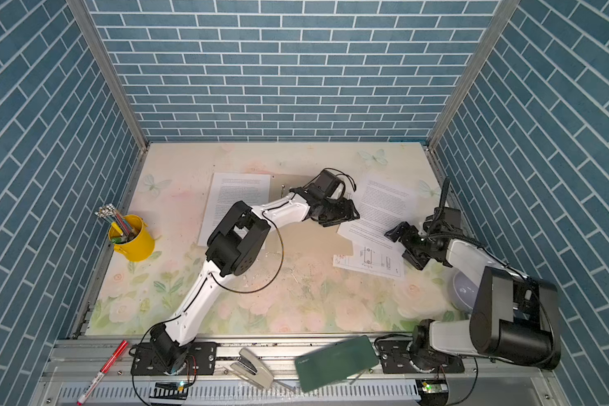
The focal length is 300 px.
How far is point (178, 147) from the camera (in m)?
1.247
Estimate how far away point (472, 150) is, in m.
1.037
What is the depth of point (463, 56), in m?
0.995
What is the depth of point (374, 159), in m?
1.193
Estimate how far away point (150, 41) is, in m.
0.948
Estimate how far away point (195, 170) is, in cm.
114.7
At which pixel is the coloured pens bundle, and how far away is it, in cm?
(109, 211), 82.8 cm
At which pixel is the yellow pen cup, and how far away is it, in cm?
(130, 235), 83.9 cm
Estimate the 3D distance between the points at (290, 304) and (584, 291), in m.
0.664
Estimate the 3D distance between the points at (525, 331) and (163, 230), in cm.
91.4
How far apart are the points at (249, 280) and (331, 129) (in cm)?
67.3
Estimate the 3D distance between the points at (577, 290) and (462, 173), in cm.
49.8
